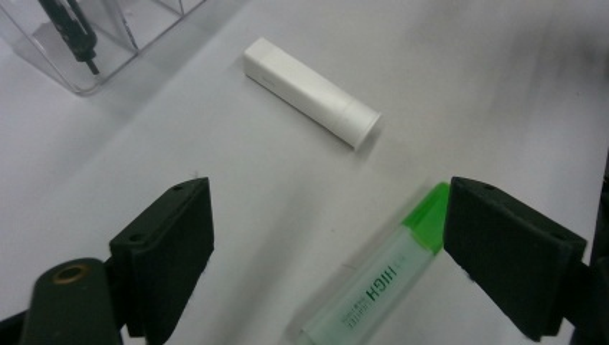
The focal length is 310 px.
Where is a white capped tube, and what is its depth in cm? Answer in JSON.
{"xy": [309, 89], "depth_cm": 18.0}
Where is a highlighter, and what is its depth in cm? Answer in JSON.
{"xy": [374, 286], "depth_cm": 15.1}
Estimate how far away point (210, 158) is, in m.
0.178
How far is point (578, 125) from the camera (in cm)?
23.2
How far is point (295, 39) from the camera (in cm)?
22.2
